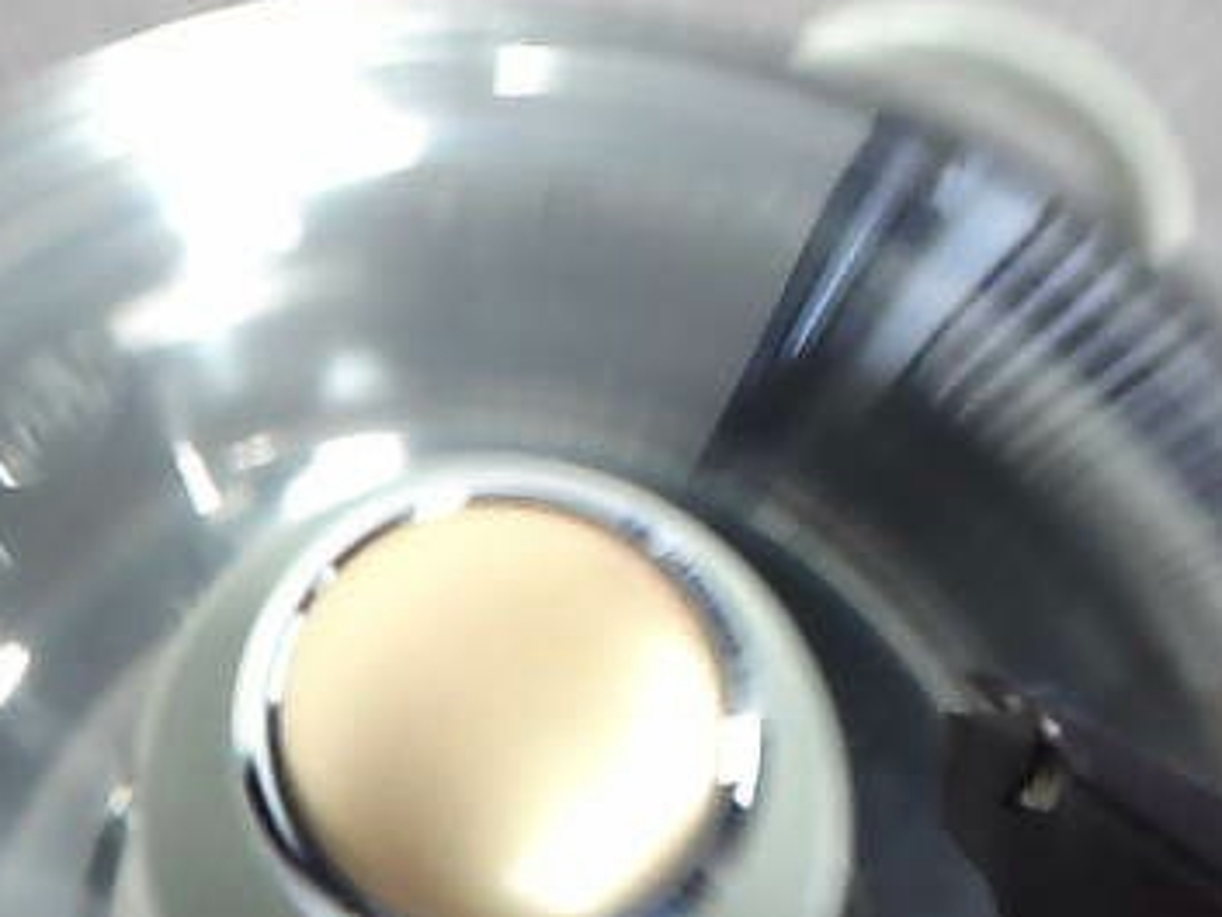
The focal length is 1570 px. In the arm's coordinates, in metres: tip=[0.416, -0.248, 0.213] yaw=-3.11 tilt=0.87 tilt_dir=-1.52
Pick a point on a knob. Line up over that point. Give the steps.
Knob: pixel (498, 758)
Going straight down, the gripper lands at: (435, 740)
Gap right in the image ≈ 0.005 m
Gap up in the image ≈ -0.001 m
Image right, in the arm's axes = (cos(yaw), sin(yaw)) = (cos(-3.11), sin(-3.11)) = (-1.000, -0.032)
Image up, in the arm's axes = (-sin(yaw), cos(yaw)) = (0.032, -1.000)
Move = gap right × image right + gap up × image up = 0.005 × (-1.000, -0.032) + (-0.001) × (0.032, -1.000) = (-0.005, 0.001) m
Goal = tip + move = (0.416, -0.248) + (-0.005, 0.001) = (0.411, -0.247) m
Length of the move = √((-0.005)² + 0.001²) = 0.005 m
Lined up already (within 0.02 m)? 0.005 < 0.02, so yes
